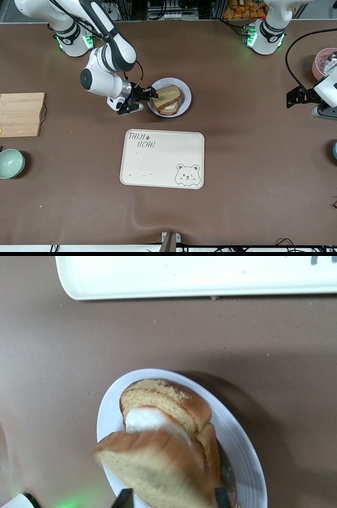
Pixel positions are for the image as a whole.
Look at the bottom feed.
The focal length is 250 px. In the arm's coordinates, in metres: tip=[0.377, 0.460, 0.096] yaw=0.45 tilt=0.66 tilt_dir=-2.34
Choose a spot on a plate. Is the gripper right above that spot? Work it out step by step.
Plate: pixel (242, 460)
Spot straight below the gripper: (219, 459)
Gap right in the image ≈ 0.020 m
Gap up in the image ≈ 0.004 m
Image right, in the arm's axes = (cos(yaw), sin(yaw)) = (cos(0.45), sin(0.45)) = (0.900, 0.435)
Image up, in the arm's axes = (-sin(yaw), cos(yaw)) = (-0.435, 0.900)
Move = gap right × image right + gap up × image up = 0.020 × (0.900, 0.435) + 0.004 × (-0.435, 0.900) = (0.016, 0.012) m
Goal = tip + move = (0.377, 0.460) + (0.016, 0.012) = (0.393, 0.472) m
Distance to move = √(0.016² + 0.012²) = 0.02000 m
Lined up (within 0.02 m)? 0.02000 ≥ 0.02, so no
